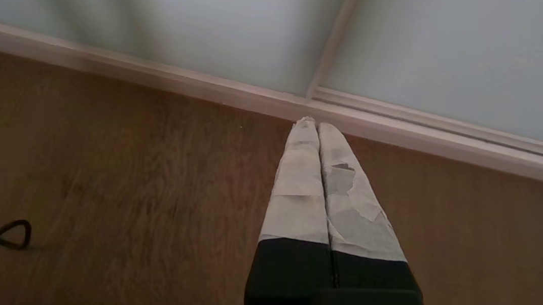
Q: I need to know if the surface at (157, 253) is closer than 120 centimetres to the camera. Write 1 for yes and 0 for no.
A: 1
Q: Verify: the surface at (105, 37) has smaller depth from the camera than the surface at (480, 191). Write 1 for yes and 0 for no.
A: 1
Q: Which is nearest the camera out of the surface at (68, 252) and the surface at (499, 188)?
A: the surface at (68, 252)
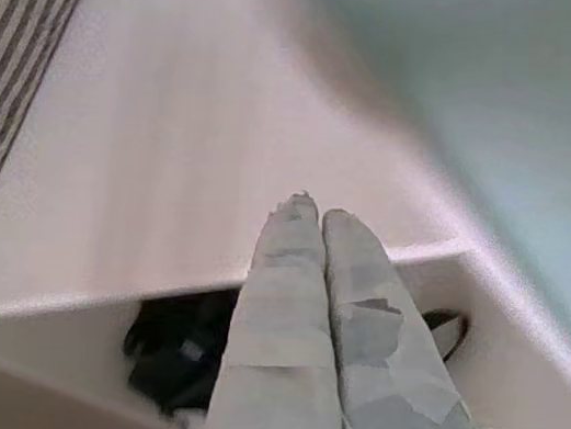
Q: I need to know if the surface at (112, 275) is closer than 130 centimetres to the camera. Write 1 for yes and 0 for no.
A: 1
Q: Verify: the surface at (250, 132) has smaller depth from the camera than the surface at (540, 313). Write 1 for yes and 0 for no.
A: 0
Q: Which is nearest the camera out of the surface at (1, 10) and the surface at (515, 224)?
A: the surface at (515, 224)
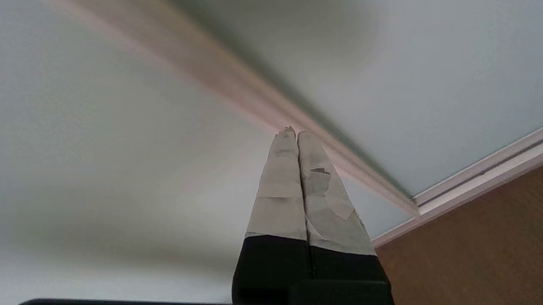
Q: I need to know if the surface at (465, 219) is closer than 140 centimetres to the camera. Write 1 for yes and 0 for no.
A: 1
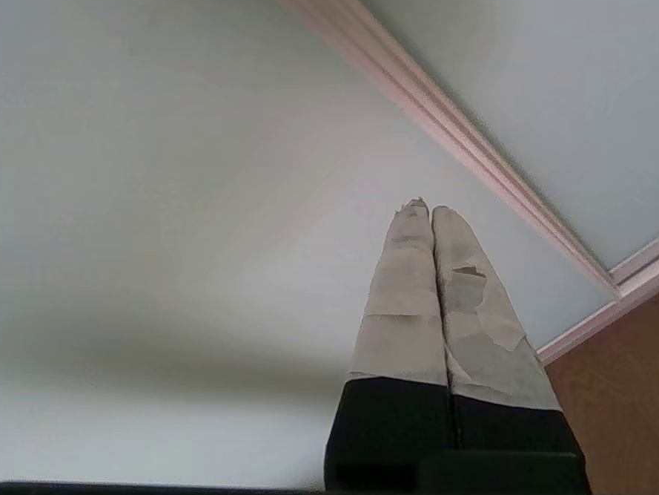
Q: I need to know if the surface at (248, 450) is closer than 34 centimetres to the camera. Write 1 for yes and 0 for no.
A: 0
